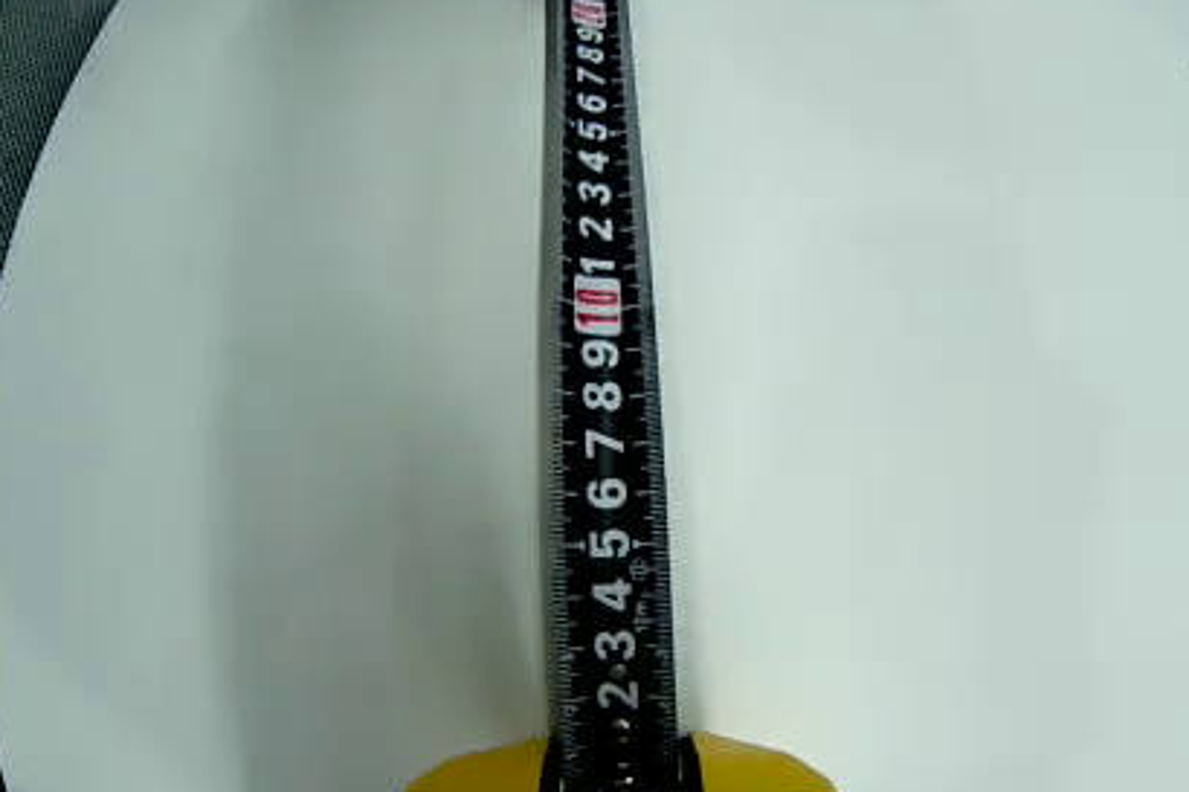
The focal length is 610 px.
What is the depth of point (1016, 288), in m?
0.141
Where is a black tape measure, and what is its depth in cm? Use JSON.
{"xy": [607, 532], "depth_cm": 12.0}
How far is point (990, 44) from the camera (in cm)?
15.7
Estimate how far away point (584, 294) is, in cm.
13.0
